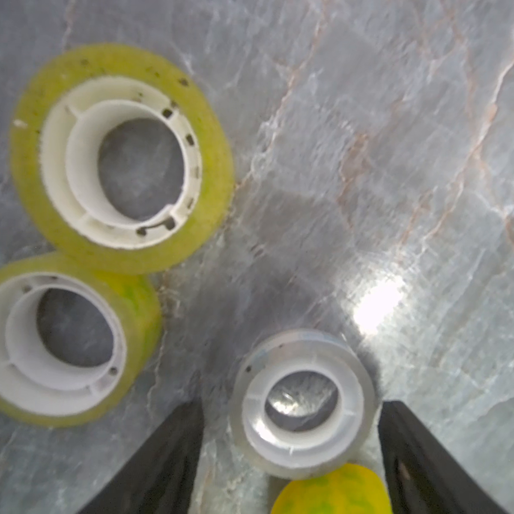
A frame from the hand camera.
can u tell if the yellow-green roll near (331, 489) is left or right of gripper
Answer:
It's right for the yellow-green roll near (331, 489).
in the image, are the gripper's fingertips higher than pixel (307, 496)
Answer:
Yes.
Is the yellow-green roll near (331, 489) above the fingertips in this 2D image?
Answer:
No.
